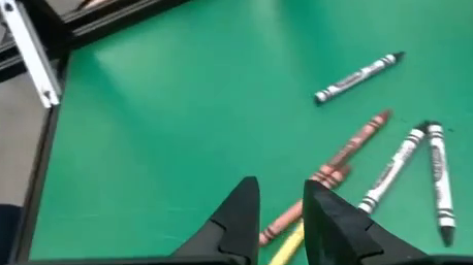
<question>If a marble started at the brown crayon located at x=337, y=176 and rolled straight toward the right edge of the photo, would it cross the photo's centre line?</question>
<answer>no</answer>
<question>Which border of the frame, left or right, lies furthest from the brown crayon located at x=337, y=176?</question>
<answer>left</answer>
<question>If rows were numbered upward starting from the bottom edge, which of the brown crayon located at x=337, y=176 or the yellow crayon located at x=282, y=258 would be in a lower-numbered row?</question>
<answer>the yellow crayon</answer>
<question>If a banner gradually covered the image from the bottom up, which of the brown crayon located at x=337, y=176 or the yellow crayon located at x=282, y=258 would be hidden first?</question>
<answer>the yellow crayon</answer>
